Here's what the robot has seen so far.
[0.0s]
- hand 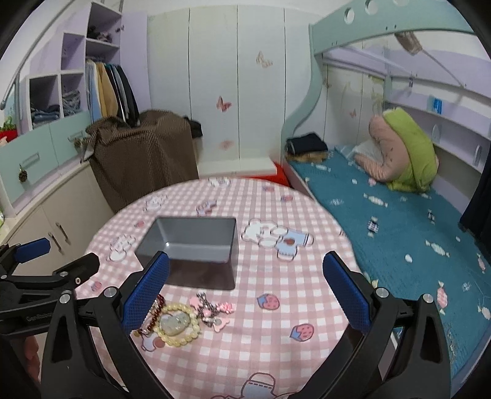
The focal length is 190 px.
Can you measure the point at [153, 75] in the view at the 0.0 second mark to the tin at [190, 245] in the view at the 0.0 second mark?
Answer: Approx. 157.0cm
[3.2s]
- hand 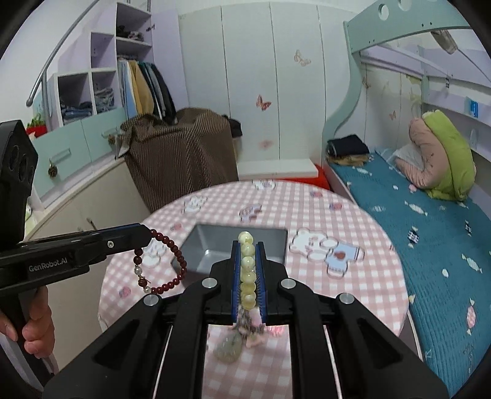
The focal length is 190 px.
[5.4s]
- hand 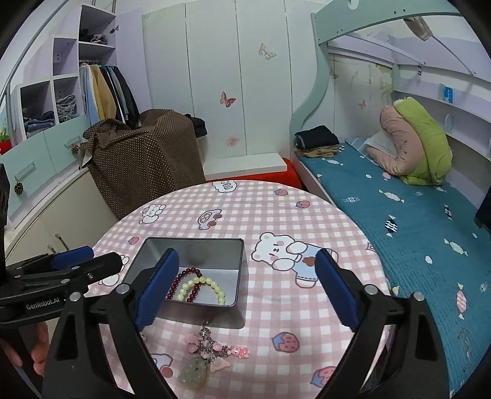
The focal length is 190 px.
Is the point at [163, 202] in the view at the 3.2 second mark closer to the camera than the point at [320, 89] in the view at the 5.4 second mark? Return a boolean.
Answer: True
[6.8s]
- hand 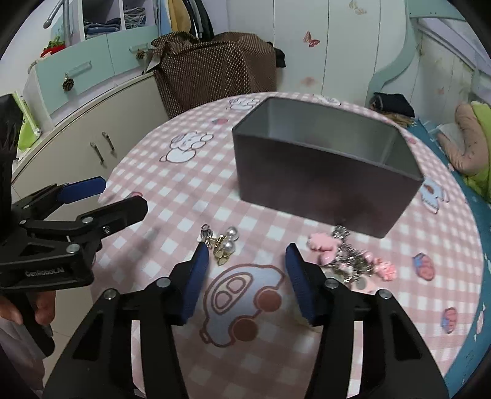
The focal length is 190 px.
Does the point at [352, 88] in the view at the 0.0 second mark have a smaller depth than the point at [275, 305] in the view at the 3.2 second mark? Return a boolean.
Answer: False
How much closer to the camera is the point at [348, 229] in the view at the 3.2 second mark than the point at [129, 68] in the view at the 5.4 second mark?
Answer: 68.4cm
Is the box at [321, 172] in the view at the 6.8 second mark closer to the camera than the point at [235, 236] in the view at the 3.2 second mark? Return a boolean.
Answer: True
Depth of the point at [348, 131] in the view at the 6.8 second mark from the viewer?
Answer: Approx. 17.1cm
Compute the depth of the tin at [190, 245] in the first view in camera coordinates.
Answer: Approx. 33.8cm
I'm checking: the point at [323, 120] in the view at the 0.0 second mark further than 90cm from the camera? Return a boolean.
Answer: True
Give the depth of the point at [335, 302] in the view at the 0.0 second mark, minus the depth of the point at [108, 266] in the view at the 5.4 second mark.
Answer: 10.4cm
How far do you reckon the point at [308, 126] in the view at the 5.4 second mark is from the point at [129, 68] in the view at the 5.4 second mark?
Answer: Approx. 157.0cm
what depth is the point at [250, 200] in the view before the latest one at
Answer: Approx. 42.8cm
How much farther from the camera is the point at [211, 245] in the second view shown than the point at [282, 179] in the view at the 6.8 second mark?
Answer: 18.2cm
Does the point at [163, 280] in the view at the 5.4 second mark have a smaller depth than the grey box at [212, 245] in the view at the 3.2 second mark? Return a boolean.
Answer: True
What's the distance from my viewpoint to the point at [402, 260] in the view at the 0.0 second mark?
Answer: Approx. 54.5cm
